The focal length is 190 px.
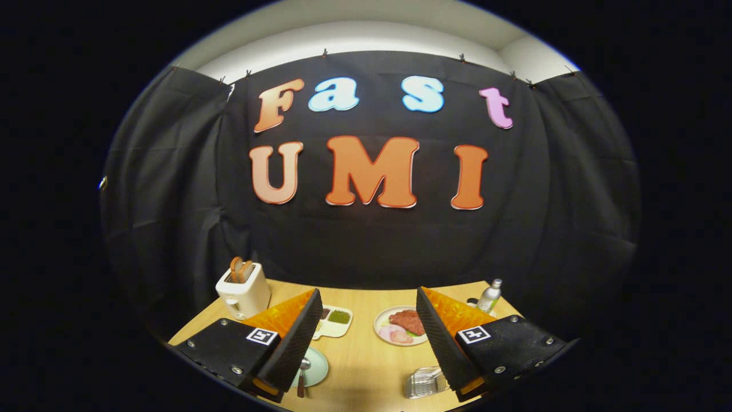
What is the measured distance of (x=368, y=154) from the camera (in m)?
0.705

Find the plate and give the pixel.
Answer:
(317, 369)

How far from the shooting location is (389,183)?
0.717 metres

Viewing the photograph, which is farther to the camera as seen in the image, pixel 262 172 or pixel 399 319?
pixel 262 172

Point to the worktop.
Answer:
(366, 366)

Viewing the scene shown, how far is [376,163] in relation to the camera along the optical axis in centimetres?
70.3

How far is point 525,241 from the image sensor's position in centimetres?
72.8

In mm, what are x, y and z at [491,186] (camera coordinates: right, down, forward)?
(529, -133, 693)

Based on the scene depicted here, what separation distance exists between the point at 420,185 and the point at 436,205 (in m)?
0.116

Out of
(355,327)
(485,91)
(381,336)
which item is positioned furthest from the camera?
(485,91)

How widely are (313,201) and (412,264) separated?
0.527 m

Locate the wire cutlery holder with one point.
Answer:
(424, 382)

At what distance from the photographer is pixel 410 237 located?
75.8 centimetres

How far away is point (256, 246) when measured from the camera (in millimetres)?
881

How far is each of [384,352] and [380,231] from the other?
525 millimetres

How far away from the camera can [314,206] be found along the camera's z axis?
0.766 meters

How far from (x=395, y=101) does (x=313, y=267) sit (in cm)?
93.3

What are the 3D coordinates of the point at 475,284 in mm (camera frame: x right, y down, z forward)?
(470, 366, 689)

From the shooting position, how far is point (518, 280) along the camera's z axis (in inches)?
30.31

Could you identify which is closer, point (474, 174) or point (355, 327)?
point (355, 327)
